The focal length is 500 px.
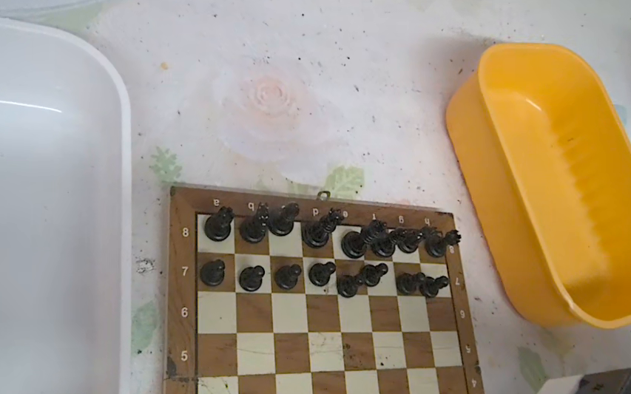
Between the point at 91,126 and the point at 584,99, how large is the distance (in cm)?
46.0

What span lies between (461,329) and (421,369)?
0.170 ft

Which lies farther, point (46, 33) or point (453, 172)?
point (453, 172)

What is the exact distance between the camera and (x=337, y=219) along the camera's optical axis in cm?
34.2

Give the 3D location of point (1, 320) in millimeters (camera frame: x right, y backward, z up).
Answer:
(-184, -281, -68)

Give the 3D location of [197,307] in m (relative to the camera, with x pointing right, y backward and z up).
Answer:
(-0.077, -0.318, -0.067)

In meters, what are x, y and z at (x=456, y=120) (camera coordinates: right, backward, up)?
(0.129, -0.473, 0.065)

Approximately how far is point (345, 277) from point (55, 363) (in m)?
0.20

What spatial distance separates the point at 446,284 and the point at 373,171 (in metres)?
0.11

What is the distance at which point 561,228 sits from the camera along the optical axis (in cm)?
50.6

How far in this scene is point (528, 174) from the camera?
1.687 feet

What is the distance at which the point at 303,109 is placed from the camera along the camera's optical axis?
1.418 ft

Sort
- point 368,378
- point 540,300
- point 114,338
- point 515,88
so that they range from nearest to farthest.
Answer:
point 114,338 < point 368,378 < point 540,300 < point 515,88

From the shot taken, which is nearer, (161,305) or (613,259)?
(161,305)

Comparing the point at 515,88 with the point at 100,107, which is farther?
the point at 515,88

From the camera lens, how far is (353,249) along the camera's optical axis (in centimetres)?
37.5

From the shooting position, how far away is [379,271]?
0.36 metres

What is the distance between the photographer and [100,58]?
0.984 feet

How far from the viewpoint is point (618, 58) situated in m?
0.67

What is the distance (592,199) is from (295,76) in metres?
0.32

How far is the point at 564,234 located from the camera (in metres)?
0.51

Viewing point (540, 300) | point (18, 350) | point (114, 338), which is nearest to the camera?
point (114, 338)

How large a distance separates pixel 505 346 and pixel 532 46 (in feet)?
0.85
